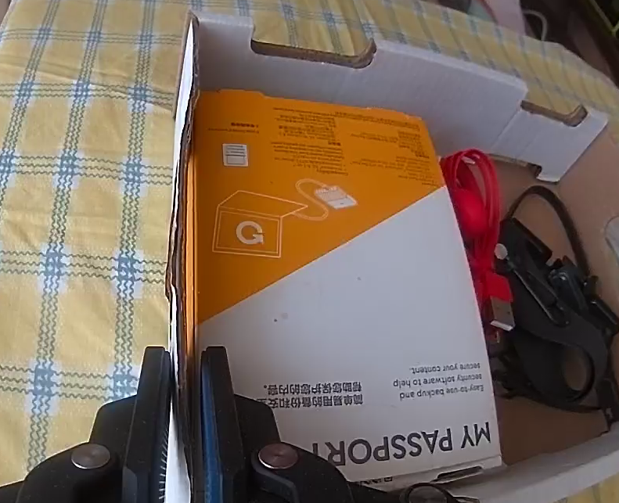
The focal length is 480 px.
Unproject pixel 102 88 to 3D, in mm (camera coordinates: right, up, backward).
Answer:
(-100, 82, -214)

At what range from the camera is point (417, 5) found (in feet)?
1.161

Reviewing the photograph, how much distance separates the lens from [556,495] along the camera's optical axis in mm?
126

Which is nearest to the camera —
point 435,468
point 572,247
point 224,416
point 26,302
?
point 224,416

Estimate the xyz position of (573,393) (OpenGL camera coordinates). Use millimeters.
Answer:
(138, -69, -212)

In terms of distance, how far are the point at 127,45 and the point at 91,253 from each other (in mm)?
128

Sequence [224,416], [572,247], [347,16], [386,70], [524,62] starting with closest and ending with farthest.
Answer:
[224,416] → [386,70] → [572,247] → [347,16] → [524,62]

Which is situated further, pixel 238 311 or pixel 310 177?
pixel 310 177

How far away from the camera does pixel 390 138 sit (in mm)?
194

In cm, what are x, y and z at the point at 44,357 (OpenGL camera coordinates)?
(-9.4, -4.0, -15.3)

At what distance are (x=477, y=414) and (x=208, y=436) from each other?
0.324 feet

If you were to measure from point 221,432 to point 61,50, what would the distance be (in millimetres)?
226

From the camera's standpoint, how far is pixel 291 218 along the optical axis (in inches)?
6.28

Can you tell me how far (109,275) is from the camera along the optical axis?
17.5 cm

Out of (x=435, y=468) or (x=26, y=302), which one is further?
(x=26, y=302)

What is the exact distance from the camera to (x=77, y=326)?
0.163m

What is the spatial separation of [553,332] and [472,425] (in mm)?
87

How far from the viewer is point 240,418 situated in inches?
3.69

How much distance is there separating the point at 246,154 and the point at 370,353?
0.080 metres

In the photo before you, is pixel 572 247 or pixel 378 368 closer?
pixel 378 368

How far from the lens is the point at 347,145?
184 millimetres

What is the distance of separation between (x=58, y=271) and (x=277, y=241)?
0.289ft

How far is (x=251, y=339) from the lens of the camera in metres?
0.136
